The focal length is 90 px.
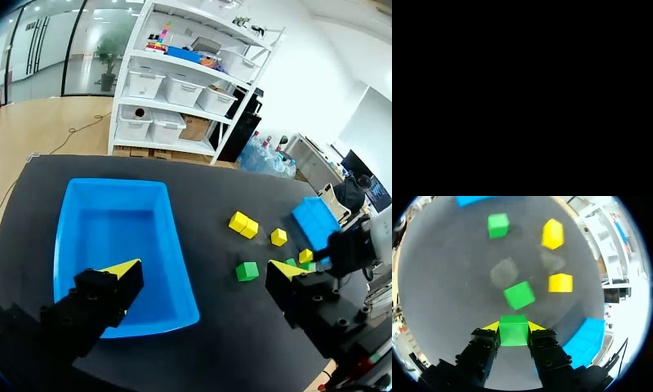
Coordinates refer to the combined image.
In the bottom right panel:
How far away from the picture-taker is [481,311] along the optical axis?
0.430 feet

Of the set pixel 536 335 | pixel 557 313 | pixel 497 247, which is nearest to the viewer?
pixel 536 335

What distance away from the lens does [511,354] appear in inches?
5.55

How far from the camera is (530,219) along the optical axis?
0.494ft

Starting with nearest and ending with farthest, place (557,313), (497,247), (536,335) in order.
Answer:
(536,335)
(497,247)
(557,313)

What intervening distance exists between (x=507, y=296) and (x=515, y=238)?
0.11m

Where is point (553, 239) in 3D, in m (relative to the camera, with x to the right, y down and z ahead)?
(0.066, -0.098, 0.130)

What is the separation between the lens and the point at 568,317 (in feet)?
0.56

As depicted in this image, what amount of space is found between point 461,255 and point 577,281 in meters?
0.26

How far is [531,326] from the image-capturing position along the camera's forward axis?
0.09 metres

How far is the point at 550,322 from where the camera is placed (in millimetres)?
159

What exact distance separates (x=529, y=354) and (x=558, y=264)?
20.3cm

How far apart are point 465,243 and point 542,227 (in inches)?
6.76

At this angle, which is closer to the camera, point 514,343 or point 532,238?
point 514,343

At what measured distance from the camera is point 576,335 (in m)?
0.17

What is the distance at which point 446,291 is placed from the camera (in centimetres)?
11.6

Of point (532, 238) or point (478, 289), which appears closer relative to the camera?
point (478, 289)

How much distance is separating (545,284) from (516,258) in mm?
71

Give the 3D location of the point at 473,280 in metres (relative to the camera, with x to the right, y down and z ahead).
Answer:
(-0.072, -0.018, 0.128)

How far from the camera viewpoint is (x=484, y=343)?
0.218ft

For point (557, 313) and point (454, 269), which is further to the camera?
point (557, 313)

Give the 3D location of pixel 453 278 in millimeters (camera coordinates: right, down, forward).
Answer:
(-111, -23, 119)

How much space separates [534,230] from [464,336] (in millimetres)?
257
